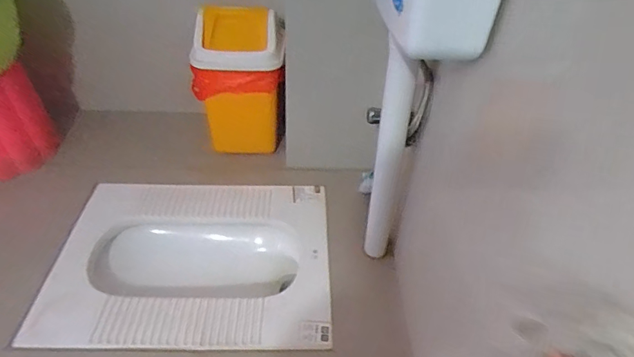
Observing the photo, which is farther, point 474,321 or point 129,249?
point 129,249

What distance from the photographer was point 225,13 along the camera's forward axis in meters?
1.11

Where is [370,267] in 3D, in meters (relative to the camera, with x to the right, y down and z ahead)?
(0.120, 0.198, 0.941)

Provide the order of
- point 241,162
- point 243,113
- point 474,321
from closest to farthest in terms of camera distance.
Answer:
point 474,321, point 243,113, point 241,162

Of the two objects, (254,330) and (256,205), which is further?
(256,205)

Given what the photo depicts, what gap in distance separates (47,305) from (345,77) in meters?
0.86

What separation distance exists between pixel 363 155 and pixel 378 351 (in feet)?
1.94

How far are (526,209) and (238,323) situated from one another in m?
0.57

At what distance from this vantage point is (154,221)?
3.591ft

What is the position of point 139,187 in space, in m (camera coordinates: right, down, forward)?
(-0.487, 0.026, 1.168)

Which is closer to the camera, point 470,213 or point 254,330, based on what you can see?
point 470,213

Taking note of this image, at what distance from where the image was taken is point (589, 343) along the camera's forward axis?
0.855 feet

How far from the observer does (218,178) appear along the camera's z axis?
1395mm

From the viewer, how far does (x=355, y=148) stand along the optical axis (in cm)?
122.7

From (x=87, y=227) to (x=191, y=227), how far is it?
243mm

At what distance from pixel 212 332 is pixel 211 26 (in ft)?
2.38

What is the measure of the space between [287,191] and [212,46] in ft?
1.36

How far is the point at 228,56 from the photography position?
1108mm

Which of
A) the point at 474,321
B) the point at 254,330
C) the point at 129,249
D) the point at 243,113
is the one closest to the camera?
the point at 474,321

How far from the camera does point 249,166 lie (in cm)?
142.0

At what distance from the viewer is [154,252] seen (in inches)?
43.01

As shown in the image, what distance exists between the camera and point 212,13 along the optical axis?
42.13 inches

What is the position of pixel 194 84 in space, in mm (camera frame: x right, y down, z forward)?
(-314, -243, 1096)
